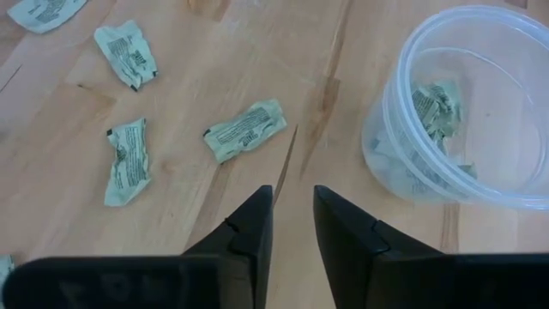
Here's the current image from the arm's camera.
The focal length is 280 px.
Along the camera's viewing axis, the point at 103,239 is 6.8 inches out.
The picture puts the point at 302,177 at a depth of 7.8 inches.
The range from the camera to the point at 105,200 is 6.9 inches.
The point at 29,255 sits 6.6 inches from the camera.
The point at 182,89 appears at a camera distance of 8.2 inches.
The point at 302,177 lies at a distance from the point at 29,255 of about 7.0 inches.
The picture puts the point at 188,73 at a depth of 8.4 inches.
